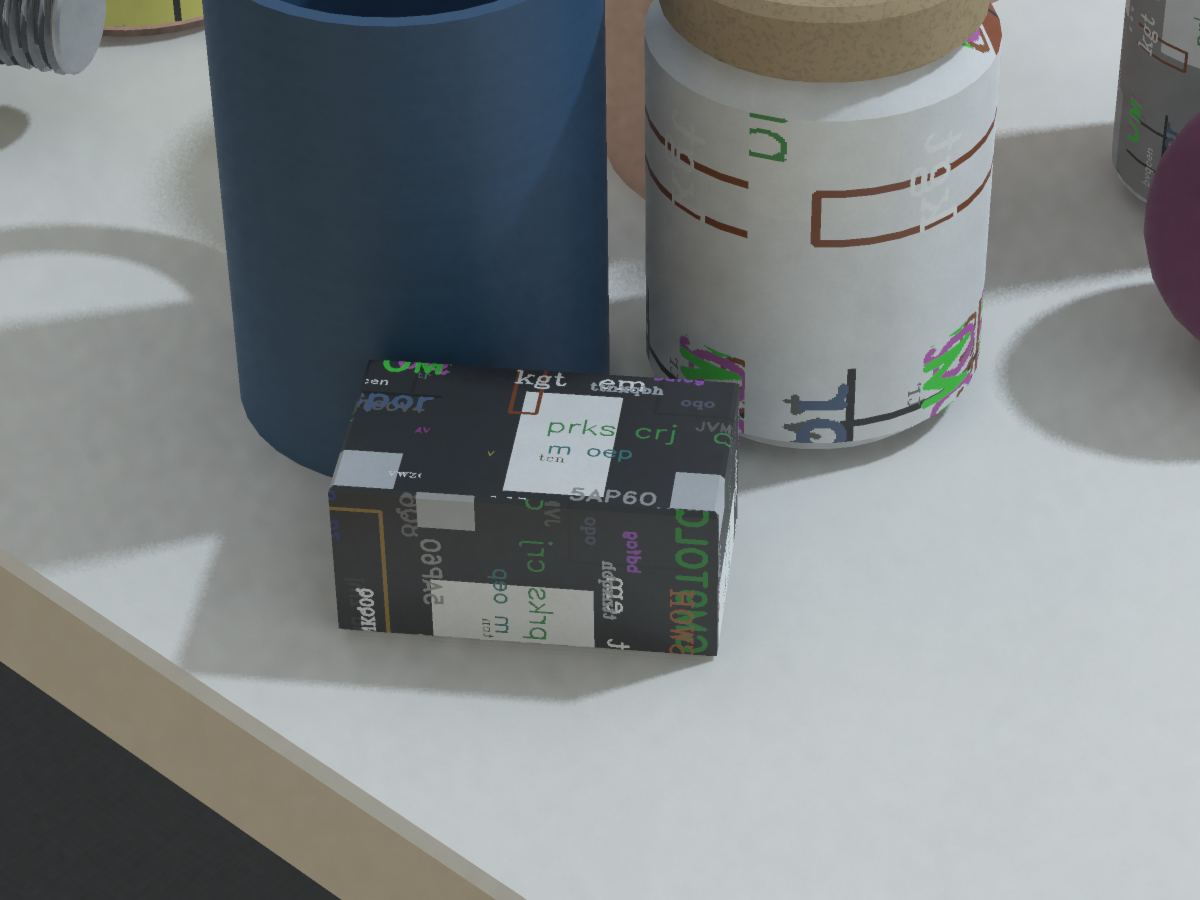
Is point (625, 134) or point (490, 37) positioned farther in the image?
point (625, 134)

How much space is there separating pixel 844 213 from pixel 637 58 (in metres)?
0.104

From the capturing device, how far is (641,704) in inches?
22.30

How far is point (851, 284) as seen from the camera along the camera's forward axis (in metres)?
0.593

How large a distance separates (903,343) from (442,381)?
86mm

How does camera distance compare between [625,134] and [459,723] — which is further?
[625,134]

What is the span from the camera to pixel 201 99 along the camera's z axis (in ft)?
2.383

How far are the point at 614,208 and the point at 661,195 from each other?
8.7 cm

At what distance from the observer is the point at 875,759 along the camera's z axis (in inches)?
21.83

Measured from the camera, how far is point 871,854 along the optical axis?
0.537 meters

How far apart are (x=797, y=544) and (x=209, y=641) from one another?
0.108 m

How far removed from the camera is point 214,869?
1.547m

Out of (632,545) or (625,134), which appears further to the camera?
(625,134)

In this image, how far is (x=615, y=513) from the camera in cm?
55.8

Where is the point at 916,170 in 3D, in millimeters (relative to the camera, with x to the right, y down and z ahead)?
(56, -49, 583)

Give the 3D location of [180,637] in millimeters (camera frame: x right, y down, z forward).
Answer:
(-74, 33, 582)

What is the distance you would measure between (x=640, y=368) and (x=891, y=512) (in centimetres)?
6.5

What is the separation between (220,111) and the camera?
590mm

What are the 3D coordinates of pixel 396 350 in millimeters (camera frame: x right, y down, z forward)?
(-37, -18, 596)

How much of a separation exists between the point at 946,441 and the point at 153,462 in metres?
0.150

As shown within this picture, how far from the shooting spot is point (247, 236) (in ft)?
1.964
